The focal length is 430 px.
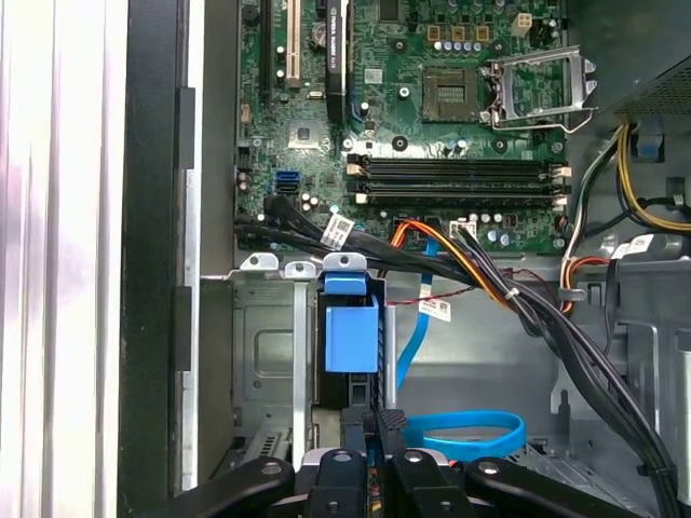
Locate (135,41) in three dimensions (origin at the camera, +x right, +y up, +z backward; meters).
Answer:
(-0.077, 0.082, -0.157)

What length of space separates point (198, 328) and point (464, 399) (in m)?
0.237

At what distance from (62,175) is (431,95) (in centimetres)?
29.3

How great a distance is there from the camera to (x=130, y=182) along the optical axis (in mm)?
155

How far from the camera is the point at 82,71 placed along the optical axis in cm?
33.7

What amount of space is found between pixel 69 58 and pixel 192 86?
25.5 cm

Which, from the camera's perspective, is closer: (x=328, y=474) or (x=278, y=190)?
(x=328, y=474)

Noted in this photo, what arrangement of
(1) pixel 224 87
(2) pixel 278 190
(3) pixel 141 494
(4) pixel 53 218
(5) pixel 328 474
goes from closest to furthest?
(5) pixel 328 474 < (3) pixel 141 494 < (1) pixel 224 87 < (2) pixel 278 190 < (4) pixel 53 218

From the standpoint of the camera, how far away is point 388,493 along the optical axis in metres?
0.115

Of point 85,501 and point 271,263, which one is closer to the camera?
point 271,263

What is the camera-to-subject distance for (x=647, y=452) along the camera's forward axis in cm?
19.8

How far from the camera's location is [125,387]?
15.3cm

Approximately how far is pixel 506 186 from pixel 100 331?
32.5cm

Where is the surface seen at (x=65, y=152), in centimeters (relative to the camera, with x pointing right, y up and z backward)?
(-21.9, 8.8, -33.4)

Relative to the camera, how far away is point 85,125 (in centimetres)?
33.5

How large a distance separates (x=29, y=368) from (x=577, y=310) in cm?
40.5

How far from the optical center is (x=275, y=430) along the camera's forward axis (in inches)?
12.50

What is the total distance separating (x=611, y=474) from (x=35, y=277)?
1.419ft

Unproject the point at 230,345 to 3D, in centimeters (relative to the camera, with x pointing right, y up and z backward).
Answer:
(-8.2, -5.9, -31.1)

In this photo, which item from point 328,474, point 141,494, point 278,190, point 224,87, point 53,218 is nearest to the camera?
point 328,474

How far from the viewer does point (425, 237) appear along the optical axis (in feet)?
0.984

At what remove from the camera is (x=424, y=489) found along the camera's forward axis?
0.096 meters

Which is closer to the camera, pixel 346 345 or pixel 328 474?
pixel 328 474
